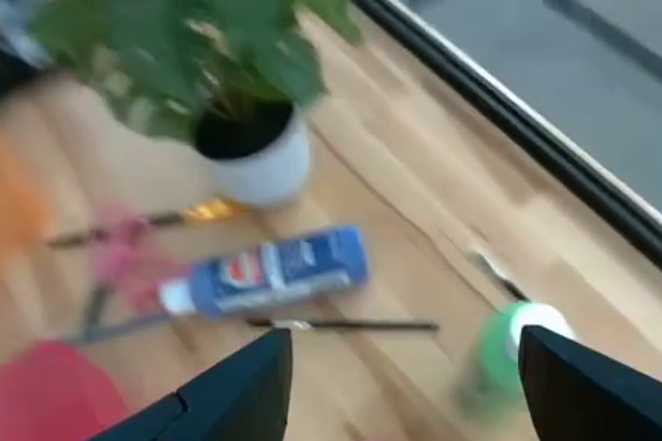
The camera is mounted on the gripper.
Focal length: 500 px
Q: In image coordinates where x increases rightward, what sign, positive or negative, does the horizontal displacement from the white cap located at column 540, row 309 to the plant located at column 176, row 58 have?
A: negative
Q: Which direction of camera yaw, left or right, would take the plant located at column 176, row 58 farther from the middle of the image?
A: right
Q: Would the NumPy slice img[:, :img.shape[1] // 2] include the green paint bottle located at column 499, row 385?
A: no
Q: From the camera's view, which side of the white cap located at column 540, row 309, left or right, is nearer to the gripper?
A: left
